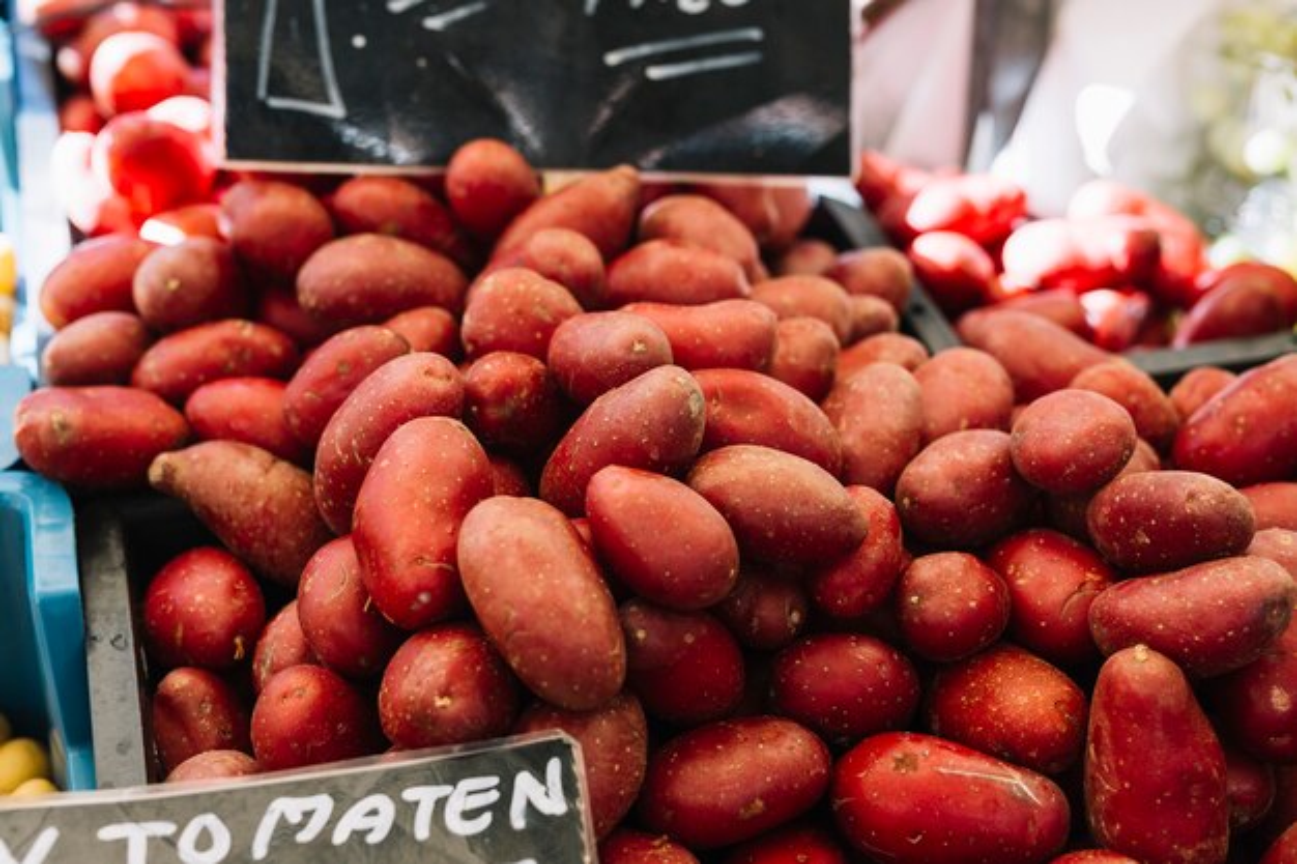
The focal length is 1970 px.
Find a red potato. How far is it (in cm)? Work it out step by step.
Pixel: (548, 601)
Endpoints: (485, 500), (601, 705)
Apparent span = sqrt((601 - 485)^2 + (705 - 500)^2) = 236 px
Actual span ≈ 8.5 cm
Depth = focal length * actual span / apparent span = 1970 * 8.5 / 236 = 71.0 cm
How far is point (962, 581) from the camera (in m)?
0.798
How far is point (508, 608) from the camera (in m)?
0.708
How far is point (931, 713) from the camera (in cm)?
80.8
